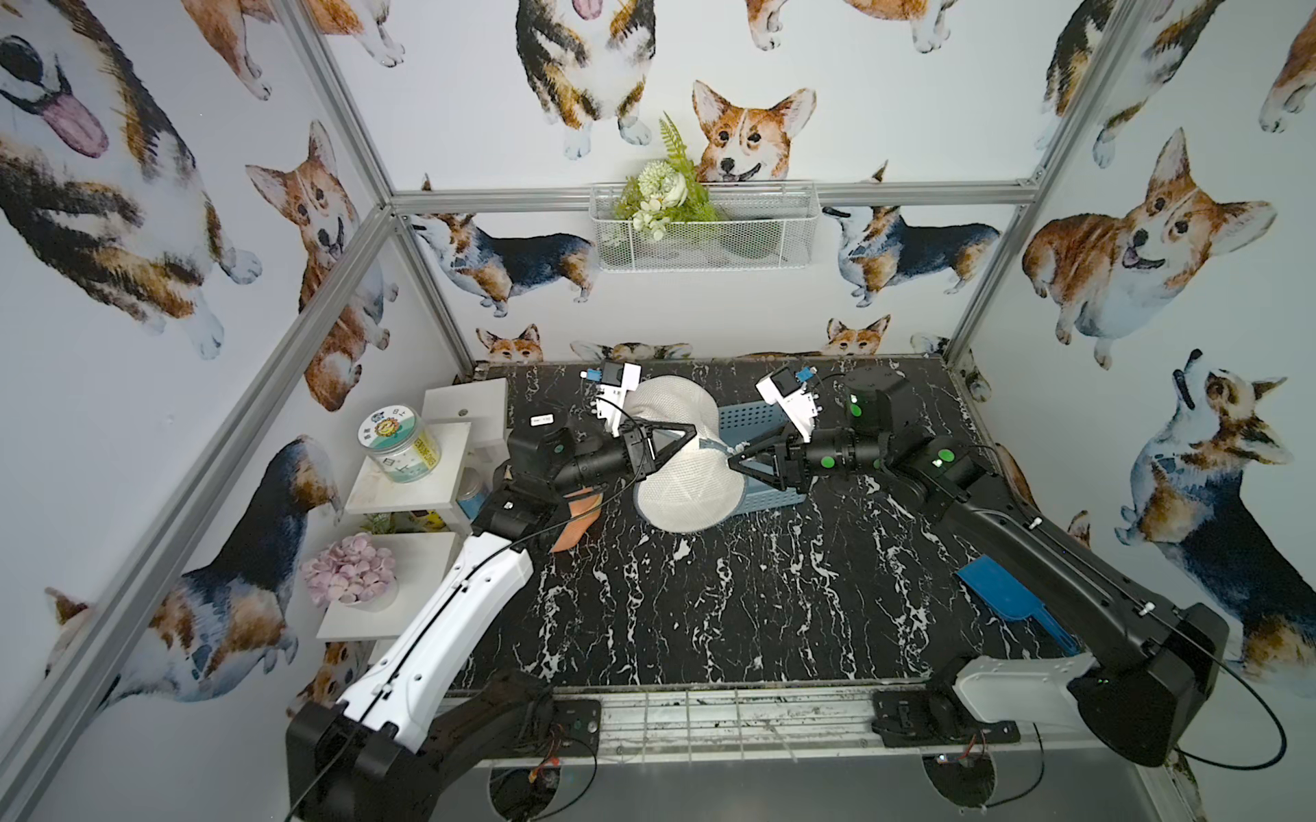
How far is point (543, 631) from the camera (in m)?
0.846
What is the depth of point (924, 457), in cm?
53.2
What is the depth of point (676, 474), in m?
0.676
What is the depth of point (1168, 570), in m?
0.729
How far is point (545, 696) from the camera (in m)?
0.674
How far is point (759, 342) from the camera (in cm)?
124.8
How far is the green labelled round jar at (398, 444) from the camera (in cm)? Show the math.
Endpoints: (373, 469), (423, 419)
Physical size ≈ 9.9 cm
Apparent size = √((423 − 373)² + (469 − 419)²) = 71 px
Focal length ≈ 510 px
Distance from the camera = focal length × physical size ÷ apparent size = 510 × 9.9 ÷ 71 = 71.1 cm
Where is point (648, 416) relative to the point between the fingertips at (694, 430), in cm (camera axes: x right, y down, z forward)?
-5.9, -1.8, -1.5
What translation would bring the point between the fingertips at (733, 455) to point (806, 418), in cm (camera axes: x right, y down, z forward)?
8.3, -5.0, -5.4
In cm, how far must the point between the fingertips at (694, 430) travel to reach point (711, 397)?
11.9
